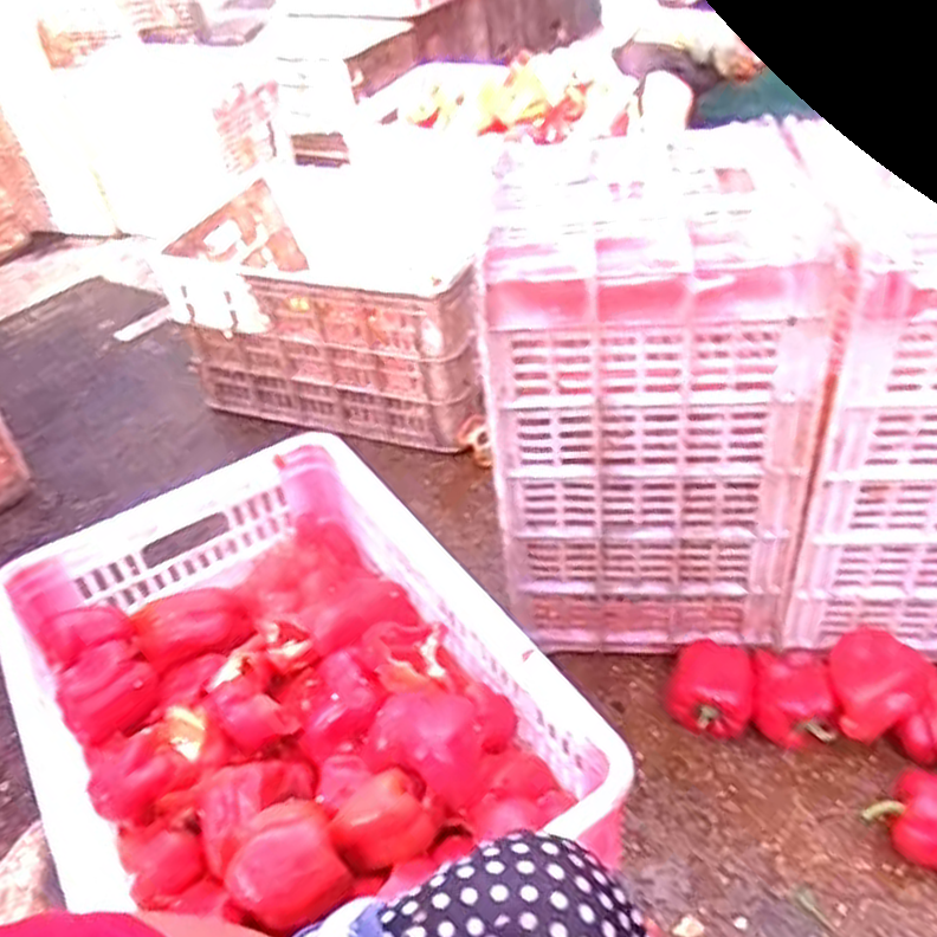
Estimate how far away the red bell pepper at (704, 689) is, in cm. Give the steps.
Endpoints: (709, 640), (710, 734)
Actual span ≈ 10.1 cm
Span in pixels = sqrt((710 - 709)^2 + (734 - 640)^2) = 94 px
Focal length ≈ 860 px
Depth = focal length * actual span / span in pixels = 860 * 10.1 / 94 = 92.4 cm
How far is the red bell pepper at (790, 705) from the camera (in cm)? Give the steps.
Endpoints: (795, 652), (795, 749)
Actual span ≈ 10.3 cm
Span in pixels = 749 - 652 = 97 px
Depth = focal length * actual span / span in pixels = 860 * 10.3 / 97 = 91.3 cm
